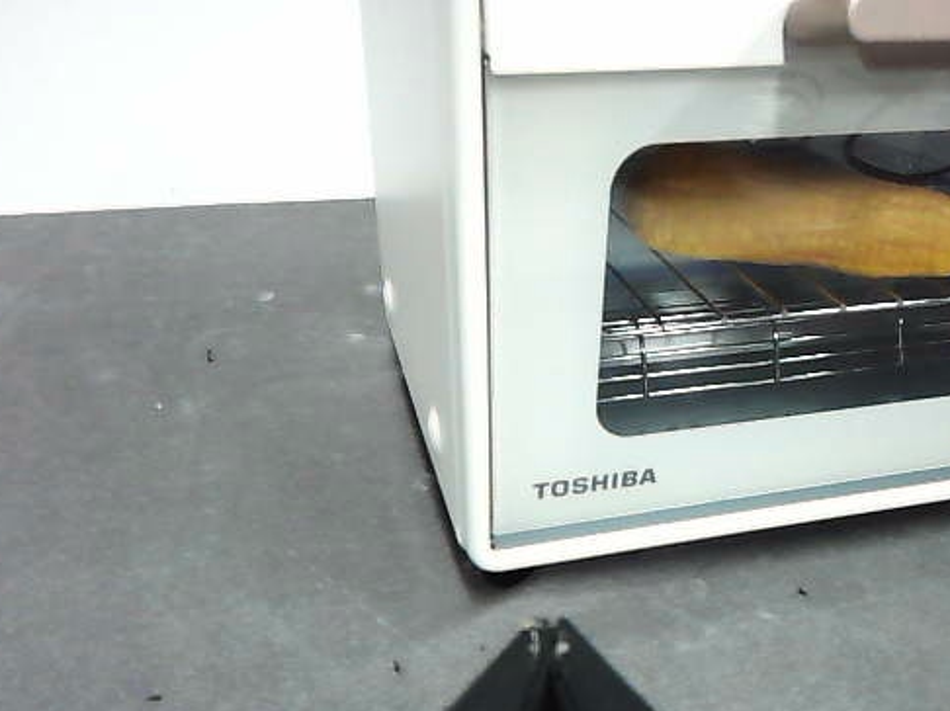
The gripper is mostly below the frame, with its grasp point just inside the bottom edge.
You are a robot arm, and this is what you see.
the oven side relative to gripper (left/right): Right.
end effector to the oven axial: 6.7 inches.
